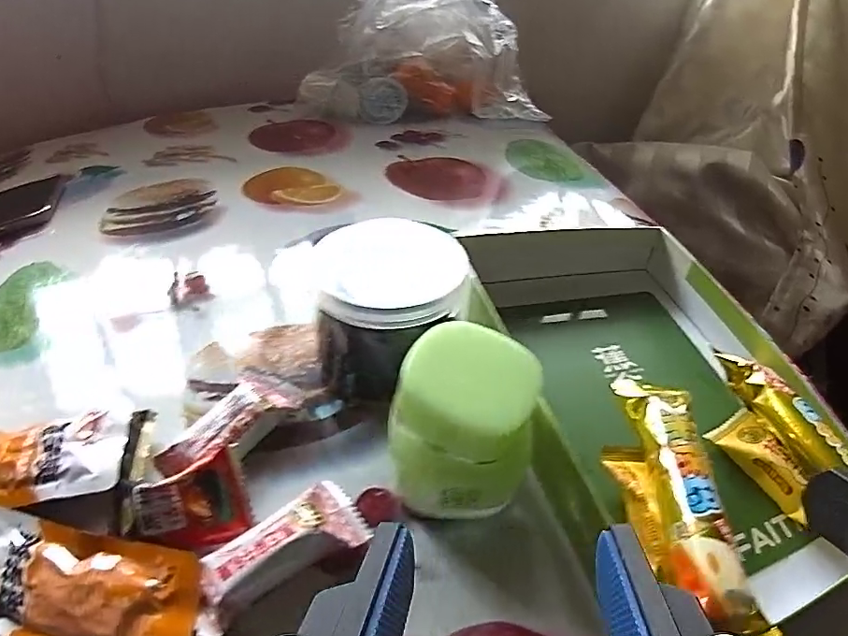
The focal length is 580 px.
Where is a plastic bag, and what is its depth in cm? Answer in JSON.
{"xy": [428, 47], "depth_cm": 45.5}
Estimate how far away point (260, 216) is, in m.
0.364
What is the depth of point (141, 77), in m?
0.464
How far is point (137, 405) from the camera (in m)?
0.240
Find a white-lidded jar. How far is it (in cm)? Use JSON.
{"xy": [392, 279], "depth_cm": 23.8}
